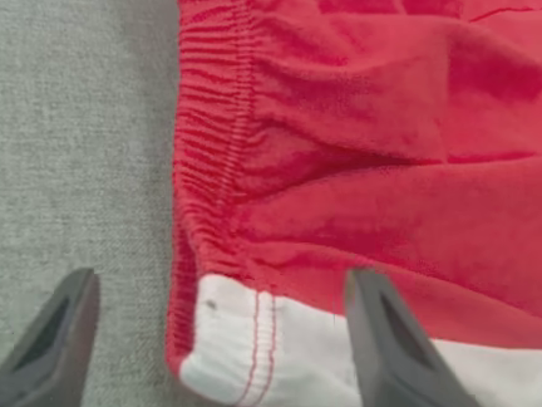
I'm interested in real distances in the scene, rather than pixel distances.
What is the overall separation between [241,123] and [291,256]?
0.119ft

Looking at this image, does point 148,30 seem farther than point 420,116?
Yes

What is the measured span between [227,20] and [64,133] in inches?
2.09

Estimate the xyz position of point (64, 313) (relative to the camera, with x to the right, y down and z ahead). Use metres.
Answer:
(-0.033, 0.017, 0.093)

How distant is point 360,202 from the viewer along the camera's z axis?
16.3cm

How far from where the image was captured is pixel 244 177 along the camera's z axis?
157 millimetres

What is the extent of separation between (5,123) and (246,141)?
6.5 cm

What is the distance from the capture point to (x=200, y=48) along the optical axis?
0.538ft

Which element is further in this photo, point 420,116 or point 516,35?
point 516,35

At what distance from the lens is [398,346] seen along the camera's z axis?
0.09 meters

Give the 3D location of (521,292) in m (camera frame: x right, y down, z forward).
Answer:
(0.071, 0.025, 0.176)

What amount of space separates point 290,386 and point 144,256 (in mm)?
49

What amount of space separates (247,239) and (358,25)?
0.217ft

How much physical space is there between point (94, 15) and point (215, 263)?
11.7 centimetres

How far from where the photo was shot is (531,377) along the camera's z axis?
15.9cm

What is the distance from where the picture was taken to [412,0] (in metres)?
0.21

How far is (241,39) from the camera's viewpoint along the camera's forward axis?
0.537 feet

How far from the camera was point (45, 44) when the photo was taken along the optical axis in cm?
19.0

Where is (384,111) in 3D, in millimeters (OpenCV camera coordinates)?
(29, -24, 165)

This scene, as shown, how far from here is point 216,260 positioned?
13.7 centimetres
